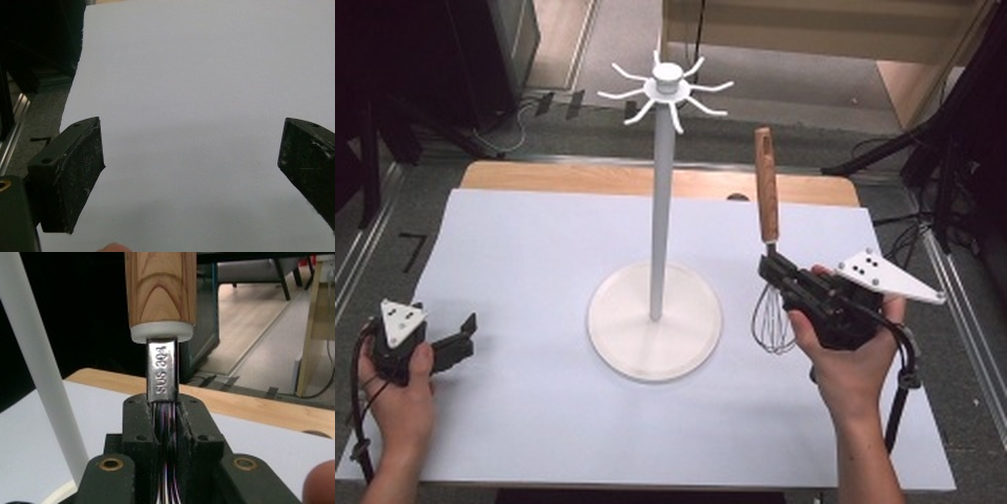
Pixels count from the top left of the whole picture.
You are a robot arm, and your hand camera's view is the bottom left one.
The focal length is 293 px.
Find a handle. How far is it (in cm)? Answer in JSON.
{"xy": [160, 285], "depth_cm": 9.5}
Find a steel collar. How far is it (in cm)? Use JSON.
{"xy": [163, 371], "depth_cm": 9.8}
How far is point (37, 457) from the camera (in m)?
0.465
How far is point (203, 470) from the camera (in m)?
0.079
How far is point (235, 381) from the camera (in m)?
1.934
